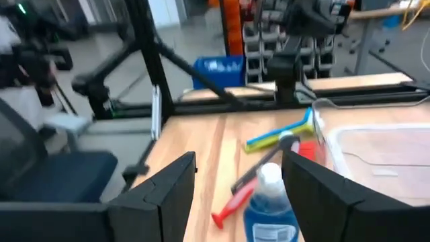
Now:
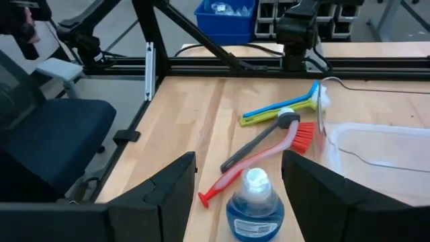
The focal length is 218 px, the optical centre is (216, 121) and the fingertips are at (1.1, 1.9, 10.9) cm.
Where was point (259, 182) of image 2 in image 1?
[273, 174]
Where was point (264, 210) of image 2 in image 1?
[281, 205]
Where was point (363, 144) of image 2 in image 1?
[360, 143]
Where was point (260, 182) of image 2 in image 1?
[274, 173]
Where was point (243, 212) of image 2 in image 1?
[261, 211]
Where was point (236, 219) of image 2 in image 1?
[254, 224]
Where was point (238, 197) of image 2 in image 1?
[255, 196]
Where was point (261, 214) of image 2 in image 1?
[278, 210]
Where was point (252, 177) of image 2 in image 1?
[266, 170]
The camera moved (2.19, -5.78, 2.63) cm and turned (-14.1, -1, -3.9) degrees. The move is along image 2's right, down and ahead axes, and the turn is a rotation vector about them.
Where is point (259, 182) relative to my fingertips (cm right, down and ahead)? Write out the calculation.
Same point in image 1: (273, 174)
Lens distortion: small
With the camera's turn undone = (273, 174) rotated by (14.1, 1, 3.9) degrees = (273, 123)
Parallax in y = 123 - 182 = -59 px
Pixels from centre = 123 - 121 = 2 px
Depth = (focal length · move down - pixels from centre · move ahead) / parallax = (218 · (-5.78) - 2 · 2.63) / (-59) = (-1260.04 - 5.26) / (-59) = -1265.3 / (-59) = 21.4 cm
Right of the camera = (x - centre x) · depth / focal length = (259 - 216) · 21.4 / 218 = 4.2 cm
Down from the camera = (y - centre y) · depth / focal length = (182 - 121) · 21.4 / 218 = 6.0 cm
From the fingertips = (right, down, depth) - fingertips = (4.2, 6.0, 21.4) - (1.1, 1.9, 10.9) = (3.1, 4.1, 10.5) cm
Between the fingers? no
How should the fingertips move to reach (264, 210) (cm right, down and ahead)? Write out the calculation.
Same point in image 1: (281, 205)
Lens distortion: small
With the camera's turn undone = (281, 205) rotated by (14.1, 1, 3.9) degrees = (277, 152)
Parallax in y = 152 - 210 = -58 px
Pixels from centre = 152 - 121 = 31 px
Depth = (focal length · move down - pixels from centre · move ahead) / parallax = (218 · (-5.78) - 31 · 2.63) / (-58) = (-1260.04 - 81.53) / (-58) = -1341.57 / (-58) = 23.1 cm
Right of the camera = (x - centre x) · depth / focal length = (264 - 216) · 23.1 / 218 = 5.1 cm
Down from the camera = (y - centre y) · depth / focal length = (210 - 121) · 23.1 / 218 = 9.4 cm
From the fingertips = (right, down, depth) - fingertips = (5.1, 9.4, 23.1) - (1.1, 1.9, 10.9) = (4.0, 7.5, 12.2) cm
Between the fingers? no
